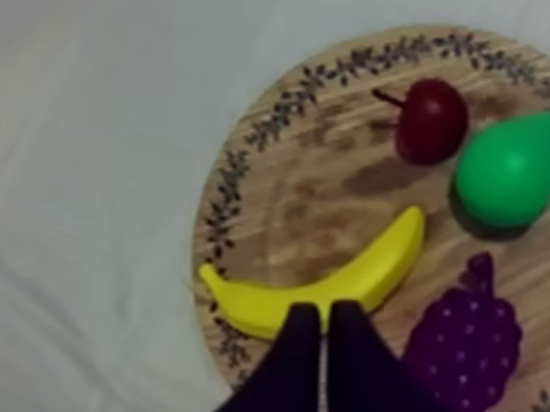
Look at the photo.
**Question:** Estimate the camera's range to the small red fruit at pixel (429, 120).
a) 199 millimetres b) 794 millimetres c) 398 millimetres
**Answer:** c) 398 millimetres

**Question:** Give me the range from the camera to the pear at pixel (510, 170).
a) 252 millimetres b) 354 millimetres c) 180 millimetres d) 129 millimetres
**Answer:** b) 354 millimetres

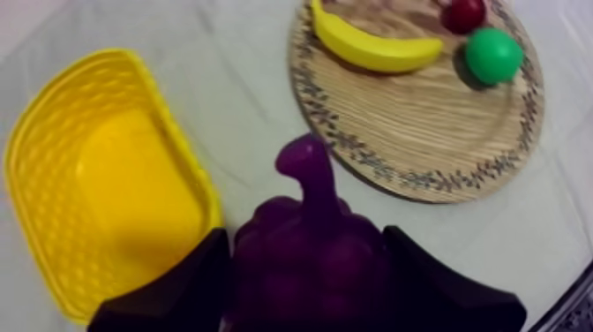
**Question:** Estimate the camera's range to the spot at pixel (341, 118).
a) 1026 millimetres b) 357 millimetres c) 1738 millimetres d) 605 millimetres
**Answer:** b) 357 millimetres

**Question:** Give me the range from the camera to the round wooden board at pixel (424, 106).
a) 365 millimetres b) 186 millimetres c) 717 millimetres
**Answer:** a) 365 millimetres

